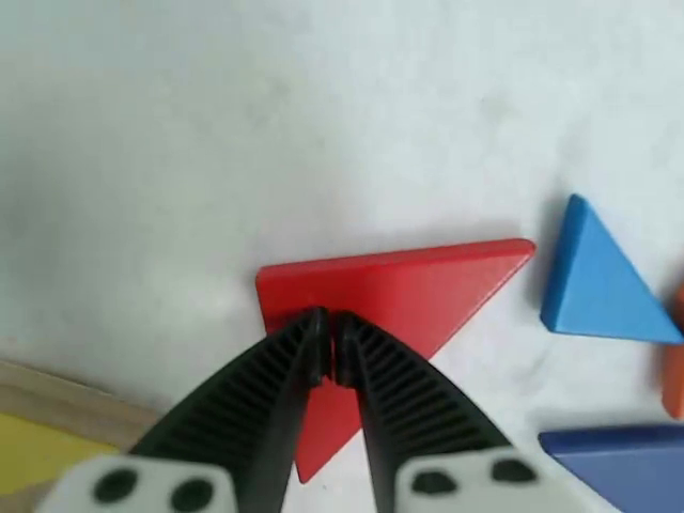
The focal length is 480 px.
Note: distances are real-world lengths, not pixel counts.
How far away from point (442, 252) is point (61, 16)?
0.106m

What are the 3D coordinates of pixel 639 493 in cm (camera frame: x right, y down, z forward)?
(10.0, 8.1, 15.9)

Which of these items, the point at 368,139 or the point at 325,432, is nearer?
the point at 368,139

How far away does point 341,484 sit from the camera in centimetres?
17.1

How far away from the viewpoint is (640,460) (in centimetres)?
15.2

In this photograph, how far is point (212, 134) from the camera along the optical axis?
118mm

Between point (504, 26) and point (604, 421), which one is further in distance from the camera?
point (604, 421)

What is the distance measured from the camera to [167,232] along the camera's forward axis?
130 millimetres

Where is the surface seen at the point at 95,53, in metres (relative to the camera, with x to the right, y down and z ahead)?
(-0.055, -0.044, 0.111)

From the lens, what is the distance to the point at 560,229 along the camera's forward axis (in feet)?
0.415

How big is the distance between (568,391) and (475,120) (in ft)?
0.300

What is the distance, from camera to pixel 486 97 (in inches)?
4.43

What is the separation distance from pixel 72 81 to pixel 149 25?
2.3 cm

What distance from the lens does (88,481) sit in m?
0.073

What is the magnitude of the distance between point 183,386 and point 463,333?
0.088 metres

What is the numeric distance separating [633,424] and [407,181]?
0.112m

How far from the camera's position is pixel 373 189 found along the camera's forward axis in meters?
0.122

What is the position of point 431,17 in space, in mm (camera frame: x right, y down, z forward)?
(21, -50, 105)

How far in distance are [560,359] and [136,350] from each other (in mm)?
128

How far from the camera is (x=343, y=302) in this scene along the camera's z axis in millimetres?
130

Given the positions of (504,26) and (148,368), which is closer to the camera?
(504,26)
